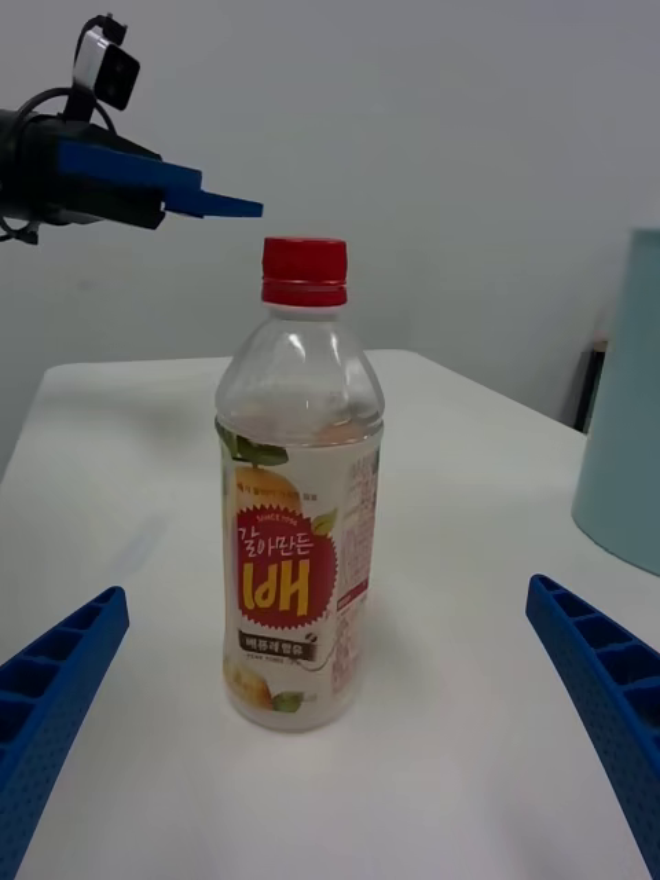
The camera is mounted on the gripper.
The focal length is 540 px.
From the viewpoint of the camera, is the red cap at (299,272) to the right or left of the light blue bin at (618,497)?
left

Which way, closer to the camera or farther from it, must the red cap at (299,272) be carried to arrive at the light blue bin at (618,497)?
farther

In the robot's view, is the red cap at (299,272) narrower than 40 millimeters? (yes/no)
yes

